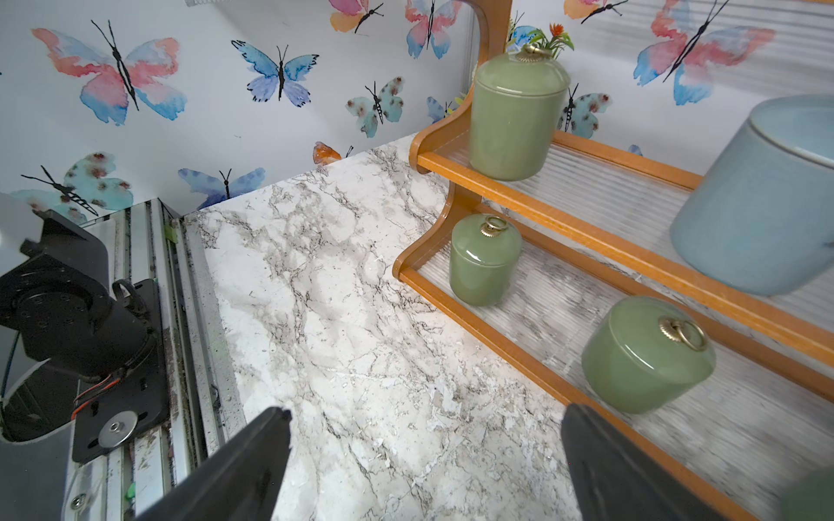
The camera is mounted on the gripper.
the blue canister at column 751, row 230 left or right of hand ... Right
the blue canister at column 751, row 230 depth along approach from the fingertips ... 9.7 centimetres
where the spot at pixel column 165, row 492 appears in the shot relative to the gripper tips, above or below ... Below
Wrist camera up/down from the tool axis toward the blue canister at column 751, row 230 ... Up
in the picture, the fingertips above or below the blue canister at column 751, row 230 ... Below
